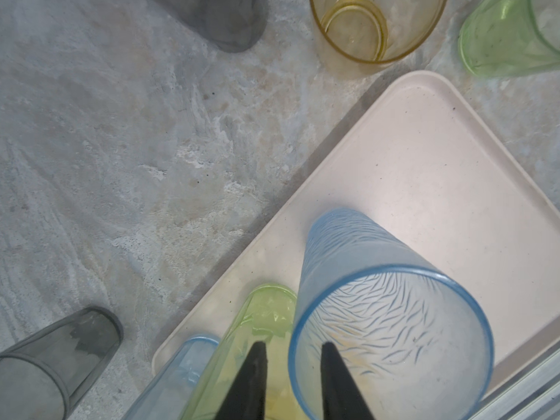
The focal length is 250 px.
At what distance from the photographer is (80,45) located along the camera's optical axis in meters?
0.228

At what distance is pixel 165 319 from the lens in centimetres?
27.7

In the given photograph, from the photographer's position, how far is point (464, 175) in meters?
0.212

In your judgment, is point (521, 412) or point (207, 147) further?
point (521, 412)

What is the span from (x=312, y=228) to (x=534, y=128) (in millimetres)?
203

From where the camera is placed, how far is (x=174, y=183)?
0.244 m

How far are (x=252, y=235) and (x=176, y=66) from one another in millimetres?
152

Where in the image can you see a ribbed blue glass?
(371, 275)

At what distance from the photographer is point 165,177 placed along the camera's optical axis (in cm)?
24.4

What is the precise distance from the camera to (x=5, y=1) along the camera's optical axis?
227 millimetres

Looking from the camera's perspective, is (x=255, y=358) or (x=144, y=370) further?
(x=144, y=370)

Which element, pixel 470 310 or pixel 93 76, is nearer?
pixel 470 310

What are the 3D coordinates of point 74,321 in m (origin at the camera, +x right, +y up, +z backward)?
(-0.190, -0.096, -0.251)

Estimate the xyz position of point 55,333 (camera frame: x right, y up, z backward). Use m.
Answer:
(-0.191, -0.099, -0.232)

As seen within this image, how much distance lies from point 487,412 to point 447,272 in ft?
0.531

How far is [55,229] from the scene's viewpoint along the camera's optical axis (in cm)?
26.7

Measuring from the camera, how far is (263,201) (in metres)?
0.239

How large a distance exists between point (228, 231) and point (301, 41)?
6.65 inches
